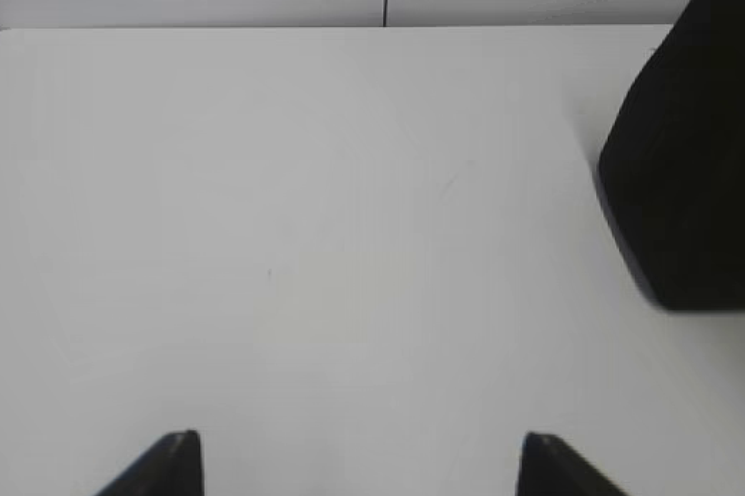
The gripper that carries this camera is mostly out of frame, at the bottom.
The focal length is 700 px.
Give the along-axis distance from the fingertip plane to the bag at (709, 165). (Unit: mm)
299 millimeters
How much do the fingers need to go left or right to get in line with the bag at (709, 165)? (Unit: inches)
right: 7.8 inches
